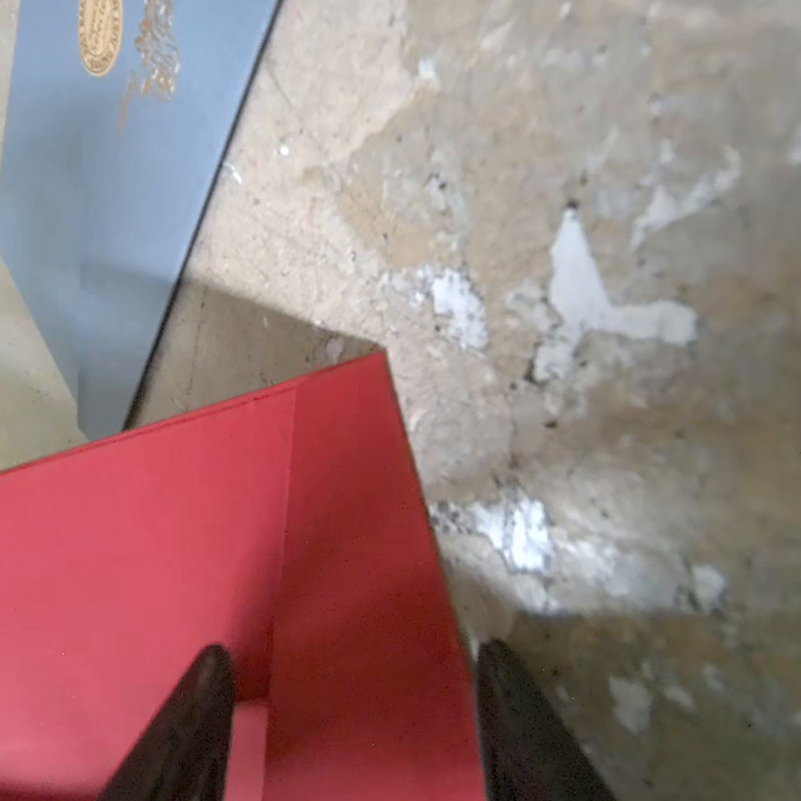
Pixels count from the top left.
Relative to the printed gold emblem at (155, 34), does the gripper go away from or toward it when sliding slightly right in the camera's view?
away from
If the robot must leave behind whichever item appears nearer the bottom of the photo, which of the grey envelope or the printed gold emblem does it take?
the printed gold emblem
